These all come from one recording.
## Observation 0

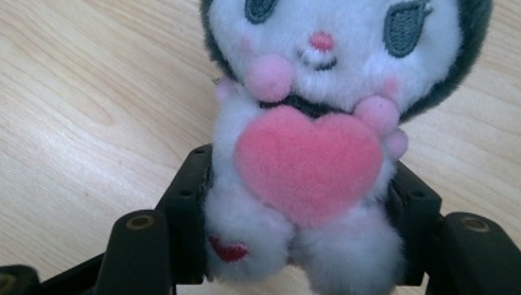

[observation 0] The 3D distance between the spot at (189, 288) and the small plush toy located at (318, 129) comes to 14.0 cm.
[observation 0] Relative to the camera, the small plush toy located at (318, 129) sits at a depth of 6.2 cm.
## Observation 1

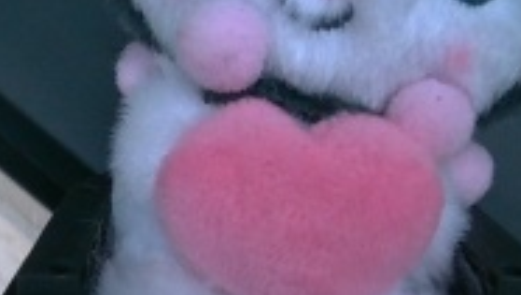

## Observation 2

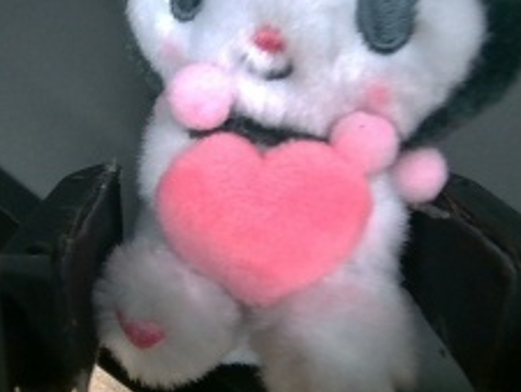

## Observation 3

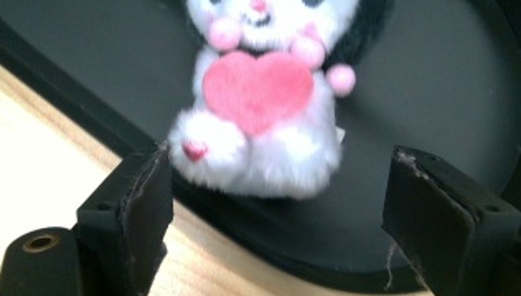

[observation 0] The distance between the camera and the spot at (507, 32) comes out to 17.5 cm.
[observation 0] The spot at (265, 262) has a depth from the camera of 6.7 cm.
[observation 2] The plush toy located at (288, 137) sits 7.9 cm from the camera.
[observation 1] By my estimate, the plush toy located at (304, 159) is 6.3 cm from the camera.
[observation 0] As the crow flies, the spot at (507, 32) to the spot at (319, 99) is 17.7 cm.
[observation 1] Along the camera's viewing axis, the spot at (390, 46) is 6.3 cm out.
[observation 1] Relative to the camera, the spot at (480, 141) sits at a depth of 16.5 cm.
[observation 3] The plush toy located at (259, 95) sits 10.2 cm from the camera.
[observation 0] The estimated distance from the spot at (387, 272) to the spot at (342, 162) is 2.7 cm.
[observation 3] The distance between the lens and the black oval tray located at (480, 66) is 15.6 cm.
